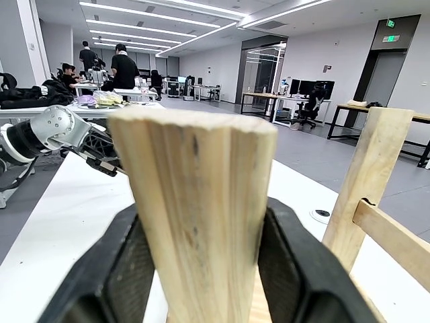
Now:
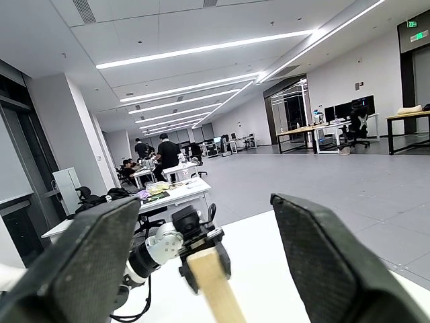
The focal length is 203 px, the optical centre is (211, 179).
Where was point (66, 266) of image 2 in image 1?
on the gripper
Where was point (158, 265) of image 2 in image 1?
moved
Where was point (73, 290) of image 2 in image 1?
on the gripper
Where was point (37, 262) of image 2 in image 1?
on the gripper
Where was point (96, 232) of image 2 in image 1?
on the gripper
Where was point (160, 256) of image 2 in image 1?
moved
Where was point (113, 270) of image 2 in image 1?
on the gripper
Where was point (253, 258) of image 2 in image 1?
hidden
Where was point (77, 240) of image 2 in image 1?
on the gripper
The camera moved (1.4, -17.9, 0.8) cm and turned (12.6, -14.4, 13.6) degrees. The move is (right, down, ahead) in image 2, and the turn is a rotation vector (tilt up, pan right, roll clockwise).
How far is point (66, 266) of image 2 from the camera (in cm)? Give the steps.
Same point in image 1: it moves with the camera, so can't triangulate
Depth ≈ 5.8 cm
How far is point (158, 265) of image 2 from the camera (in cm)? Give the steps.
Same point in image 1: it moved, so can't triangulate
Depth ≈ 38.5 cm
